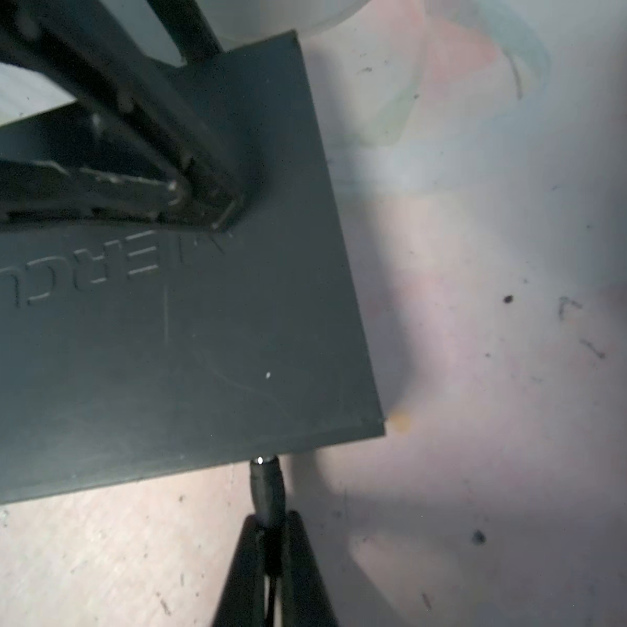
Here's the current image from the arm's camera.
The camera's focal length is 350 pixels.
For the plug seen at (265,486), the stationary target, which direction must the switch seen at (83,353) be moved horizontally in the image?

Right

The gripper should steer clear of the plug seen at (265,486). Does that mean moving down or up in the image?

Down

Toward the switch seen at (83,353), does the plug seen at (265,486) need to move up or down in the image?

Up

